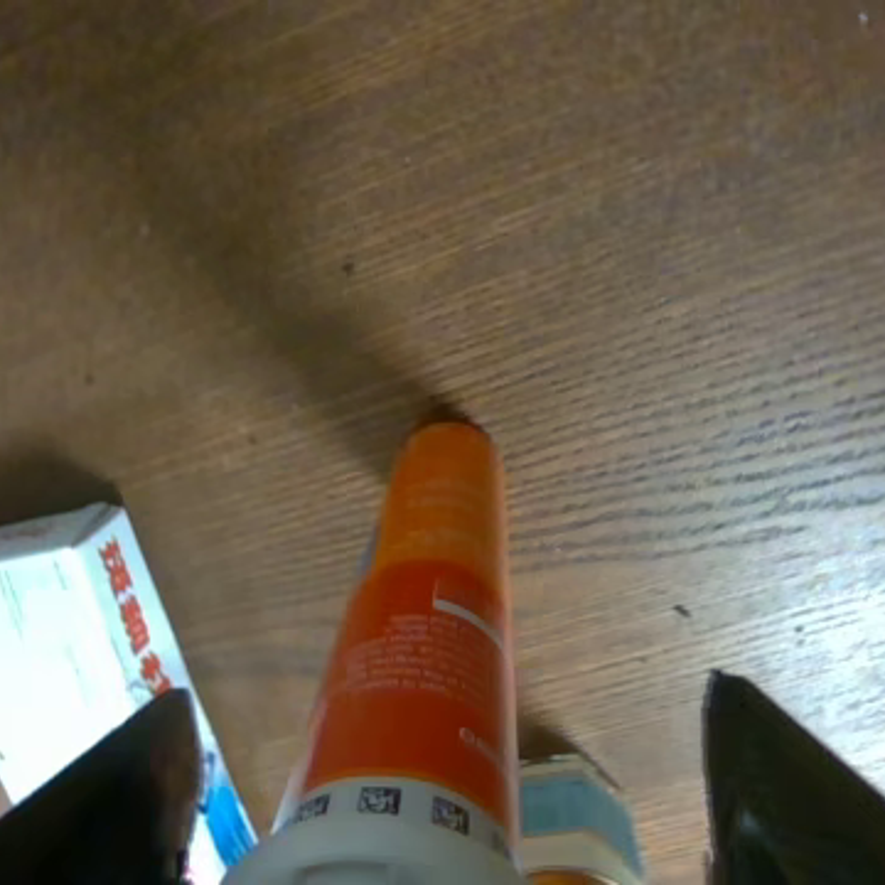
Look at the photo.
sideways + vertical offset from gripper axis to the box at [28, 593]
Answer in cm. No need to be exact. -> left by 9, down by 4
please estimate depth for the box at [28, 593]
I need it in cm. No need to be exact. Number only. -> 19
